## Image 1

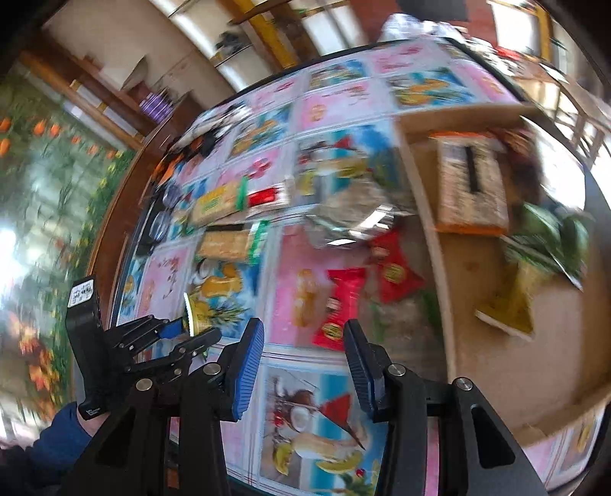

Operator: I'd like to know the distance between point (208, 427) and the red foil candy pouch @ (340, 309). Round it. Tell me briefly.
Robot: Looks like 14 cm.
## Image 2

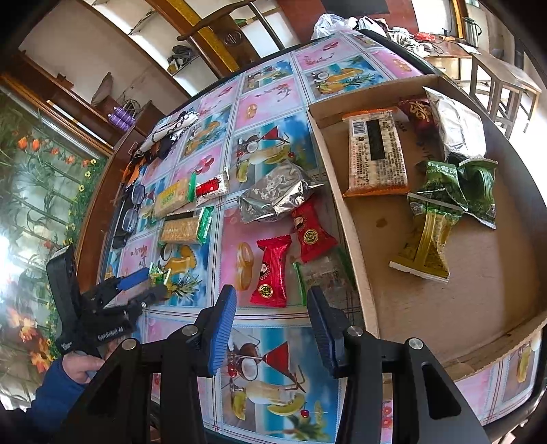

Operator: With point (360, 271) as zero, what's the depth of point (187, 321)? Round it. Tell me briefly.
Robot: by 9 cm
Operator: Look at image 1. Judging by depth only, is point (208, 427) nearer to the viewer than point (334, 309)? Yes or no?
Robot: Yes.
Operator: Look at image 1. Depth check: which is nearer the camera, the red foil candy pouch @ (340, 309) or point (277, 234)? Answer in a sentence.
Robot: The closer one is the red foil candy pouch @ (340, 309).
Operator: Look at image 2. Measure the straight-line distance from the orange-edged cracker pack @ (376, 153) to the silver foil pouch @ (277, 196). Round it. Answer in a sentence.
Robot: It's about 11 cm.
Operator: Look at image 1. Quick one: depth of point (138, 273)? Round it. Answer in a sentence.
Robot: It's about 40 cm away.
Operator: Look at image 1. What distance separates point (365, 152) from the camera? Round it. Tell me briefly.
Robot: Approximately 25 cm.
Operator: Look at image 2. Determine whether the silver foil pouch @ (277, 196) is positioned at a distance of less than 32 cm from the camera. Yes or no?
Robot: Yes.
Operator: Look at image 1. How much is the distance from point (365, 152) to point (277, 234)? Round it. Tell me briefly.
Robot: Close to 14 cm.
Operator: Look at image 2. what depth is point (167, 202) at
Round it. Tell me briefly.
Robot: Close to 32 cm.
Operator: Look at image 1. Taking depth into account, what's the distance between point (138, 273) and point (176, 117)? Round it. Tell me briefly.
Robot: Around 135 cm.
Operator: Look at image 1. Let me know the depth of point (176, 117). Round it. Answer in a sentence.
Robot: It's about 117 cm away.
